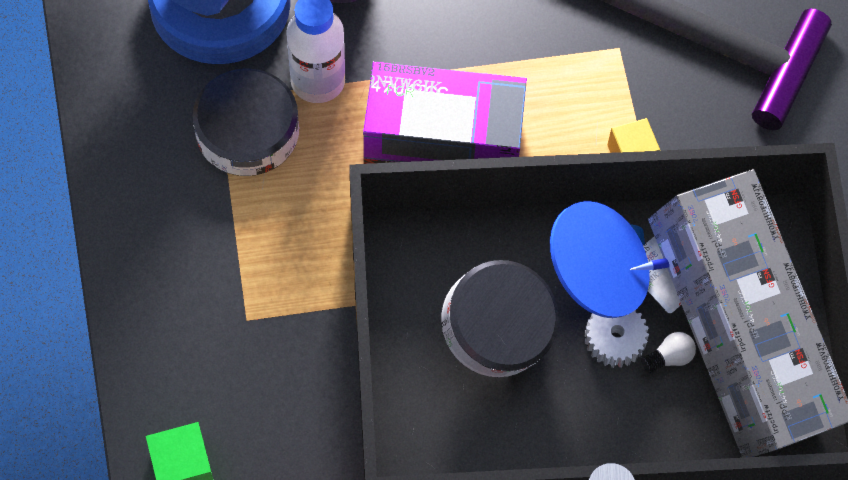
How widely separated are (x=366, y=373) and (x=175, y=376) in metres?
0.169

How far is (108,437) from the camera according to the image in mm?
1408

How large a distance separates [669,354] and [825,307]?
0.458ft

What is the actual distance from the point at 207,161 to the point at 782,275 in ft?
1.557

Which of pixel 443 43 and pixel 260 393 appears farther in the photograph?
pixel 443 43

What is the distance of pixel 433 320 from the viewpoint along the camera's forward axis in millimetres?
1450

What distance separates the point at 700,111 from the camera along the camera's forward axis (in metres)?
1.537

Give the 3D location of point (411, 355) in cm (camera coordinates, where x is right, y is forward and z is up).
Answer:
(-1.0, 143.8, -9.0)

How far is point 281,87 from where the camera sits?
149.7 cm

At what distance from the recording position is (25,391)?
2.302 metres

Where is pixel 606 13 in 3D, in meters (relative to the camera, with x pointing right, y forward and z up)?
(0.156, 1.575, 0.194)

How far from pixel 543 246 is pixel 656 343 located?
120 millimetres

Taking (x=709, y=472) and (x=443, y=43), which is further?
(x=443, y=43)

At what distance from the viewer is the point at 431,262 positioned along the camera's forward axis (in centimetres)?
147.1

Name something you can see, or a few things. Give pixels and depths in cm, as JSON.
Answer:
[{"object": "can", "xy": [246, 122], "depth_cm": 148.3}]

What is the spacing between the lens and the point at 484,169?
1.429 metres

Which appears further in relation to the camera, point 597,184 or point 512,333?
point 597,184

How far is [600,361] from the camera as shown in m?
1.439
